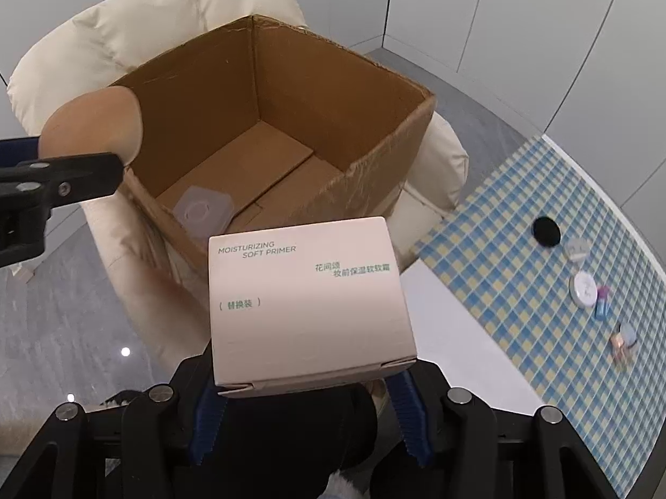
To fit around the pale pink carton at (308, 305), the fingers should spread 5.1 cm.
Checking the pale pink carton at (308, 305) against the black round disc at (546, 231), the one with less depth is the pale pink carton.
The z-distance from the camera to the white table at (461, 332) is 35.9 cm.
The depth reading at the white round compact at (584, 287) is 36.0 cm.
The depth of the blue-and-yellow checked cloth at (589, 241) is 41.2 cm.
